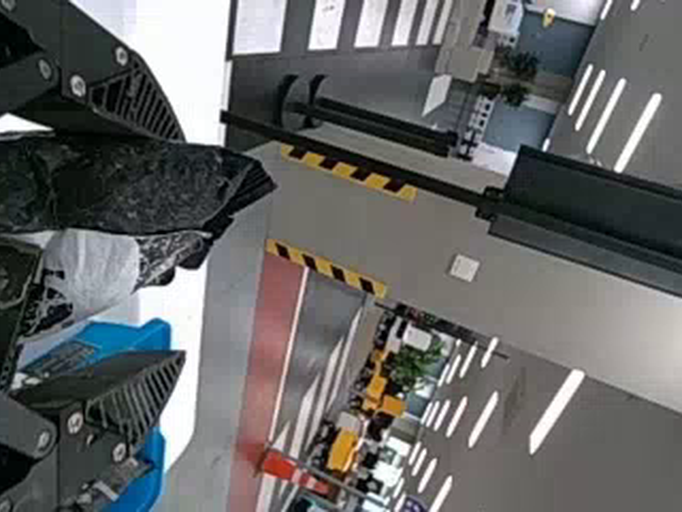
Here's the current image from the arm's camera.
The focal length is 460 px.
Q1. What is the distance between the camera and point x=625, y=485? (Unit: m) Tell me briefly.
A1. It's about 3.05 metres away.

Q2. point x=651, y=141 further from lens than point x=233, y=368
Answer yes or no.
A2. Yes

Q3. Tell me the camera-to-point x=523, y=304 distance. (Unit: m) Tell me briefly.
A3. It's 2.39 metres away.

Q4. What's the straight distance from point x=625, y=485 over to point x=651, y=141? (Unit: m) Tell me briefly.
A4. It comes to 3.63 metres.

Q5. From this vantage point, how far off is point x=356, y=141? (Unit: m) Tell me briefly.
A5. Its depth is about 2.74 metres.

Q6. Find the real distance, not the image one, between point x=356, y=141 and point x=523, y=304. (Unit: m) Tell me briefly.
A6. roughly 1.31 metres

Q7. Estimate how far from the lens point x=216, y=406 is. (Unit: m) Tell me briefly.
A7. About 3.06 metres.

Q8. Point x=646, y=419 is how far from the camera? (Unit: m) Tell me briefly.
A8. Close to 3.09 metres.

